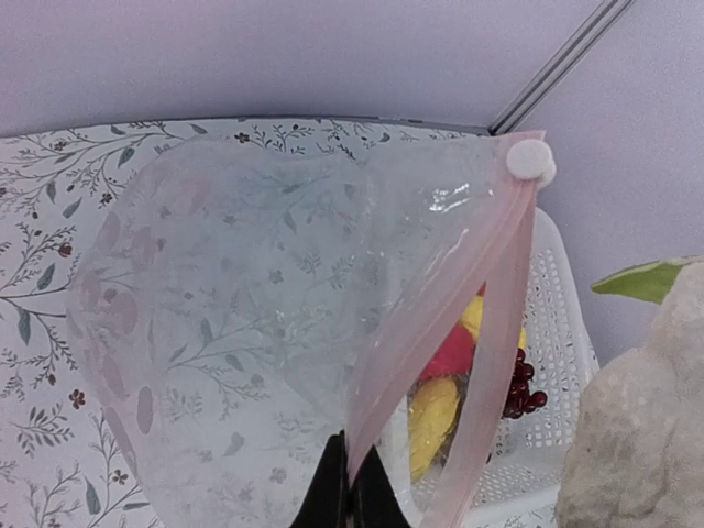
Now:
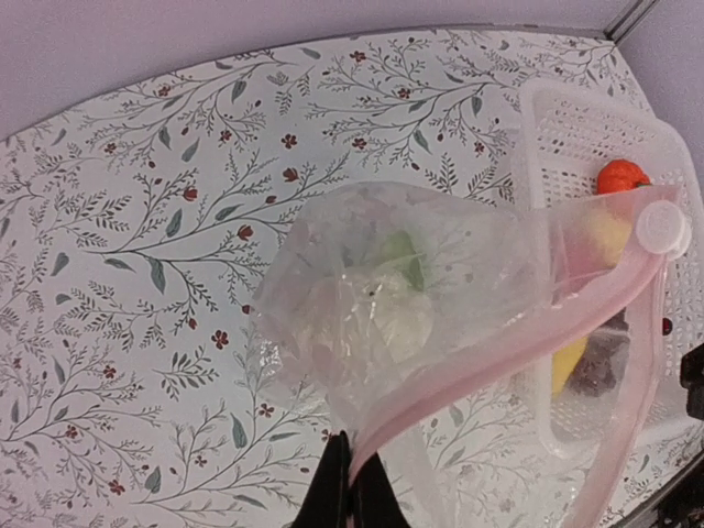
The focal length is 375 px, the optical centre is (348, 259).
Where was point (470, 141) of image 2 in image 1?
[338, 225]
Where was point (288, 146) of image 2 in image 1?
[162, 217]
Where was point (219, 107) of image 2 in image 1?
[105, 170]
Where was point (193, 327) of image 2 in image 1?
[52, 383]
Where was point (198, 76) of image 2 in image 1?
[93, 137]
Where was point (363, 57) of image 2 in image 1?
[247, 139]
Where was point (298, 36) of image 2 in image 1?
[189, 113]
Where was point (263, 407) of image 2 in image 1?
[117, 473]
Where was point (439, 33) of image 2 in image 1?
[323, 122]
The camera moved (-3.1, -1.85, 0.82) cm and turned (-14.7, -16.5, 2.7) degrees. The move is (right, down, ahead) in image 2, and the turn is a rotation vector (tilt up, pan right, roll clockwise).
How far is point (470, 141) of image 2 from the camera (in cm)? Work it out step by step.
Match in image 1: (338, 225)
Lens distortion: too large to triangulate
Depth: about 40.0 cm
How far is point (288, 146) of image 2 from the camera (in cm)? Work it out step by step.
Match in image 1: (162, 217)
Lens distortion: too large to triangulate
Depth: about 37.8 cm
